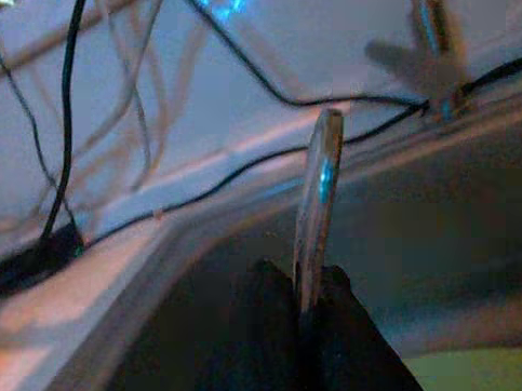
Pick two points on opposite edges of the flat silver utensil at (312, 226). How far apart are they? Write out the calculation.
Real size ≈ 3.7 cm
Opposite edges: (298, 311), (332, 108)
Size in the image = √((332 − 298)² + (311 − 108)²) = 206 px
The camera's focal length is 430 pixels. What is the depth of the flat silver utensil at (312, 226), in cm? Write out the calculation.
Depth = focal length × real size ÷ size in the image = 430 × 3.7 ÷ 206 = 7.7 cm
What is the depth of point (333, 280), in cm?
8.3
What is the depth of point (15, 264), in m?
0.473
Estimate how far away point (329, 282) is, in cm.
8.2
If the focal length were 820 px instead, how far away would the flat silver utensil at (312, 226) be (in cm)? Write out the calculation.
Depth = focal length × real size ÷ size in the image = 820 × 3.7 ÷ 206 = 14.7 cm
